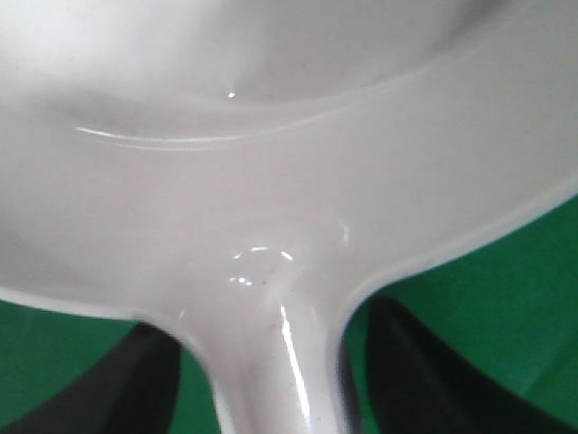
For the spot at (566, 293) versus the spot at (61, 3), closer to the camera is the spot at (61, 3).
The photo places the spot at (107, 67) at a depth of 11.9 cm.
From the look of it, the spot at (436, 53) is 11.7 cm from the camera.
